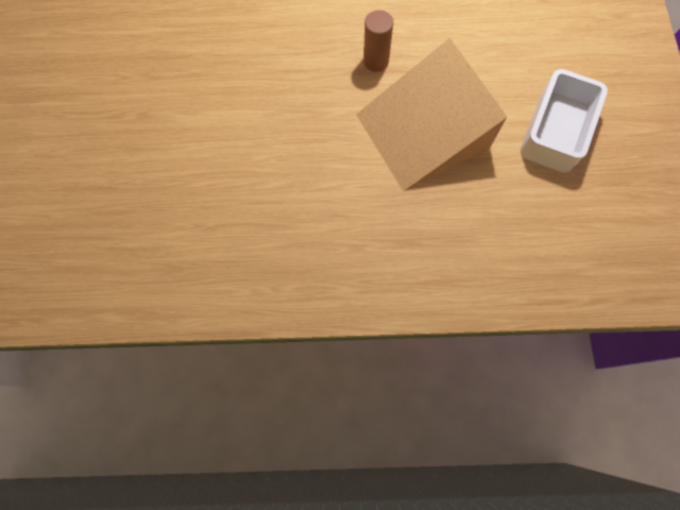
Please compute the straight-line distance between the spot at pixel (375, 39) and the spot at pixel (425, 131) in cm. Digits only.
14.0

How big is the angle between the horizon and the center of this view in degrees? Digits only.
73

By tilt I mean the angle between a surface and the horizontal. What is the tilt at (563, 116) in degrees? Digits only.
0

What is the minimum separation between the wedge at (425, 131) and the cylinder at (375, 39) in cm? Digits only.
4.6

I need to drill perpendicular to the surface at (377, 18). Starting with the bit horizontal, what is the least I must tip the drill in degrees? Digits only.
90

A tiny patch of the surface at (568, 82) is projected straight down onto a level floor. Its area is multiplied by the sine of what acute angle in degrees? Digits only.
1

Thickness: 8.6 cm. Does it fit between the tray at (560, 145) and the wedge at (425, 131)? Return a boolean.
false

